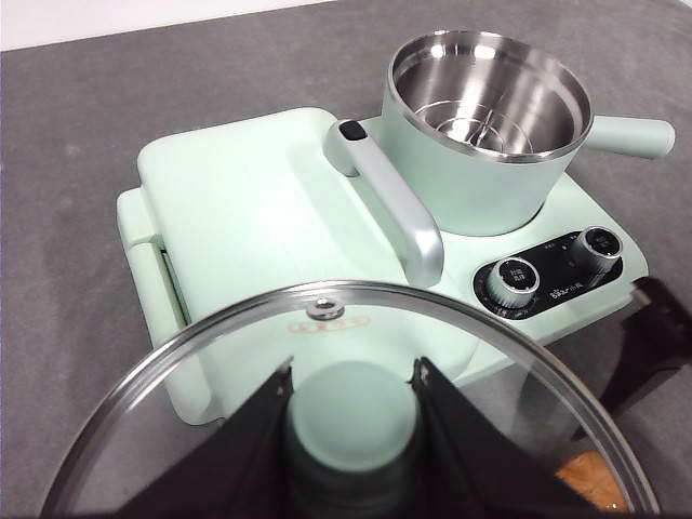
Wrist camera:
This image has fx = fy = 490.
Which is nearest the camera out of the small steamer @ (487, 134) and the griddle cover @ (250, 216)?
griddle cover
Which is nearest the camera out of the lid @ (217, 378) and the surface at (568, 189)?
lid @ (217, 378)
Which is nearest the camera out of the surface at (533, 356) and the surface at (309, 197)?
surface at (533, 356)
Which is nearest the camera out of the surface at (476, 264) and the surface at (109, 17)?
surface at (476, 264)
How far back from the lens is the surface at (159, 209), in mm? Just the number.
345
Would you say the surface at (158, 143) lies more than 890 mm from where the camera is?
No
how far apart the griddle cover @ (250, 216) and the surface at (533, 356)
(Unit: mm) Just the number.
231
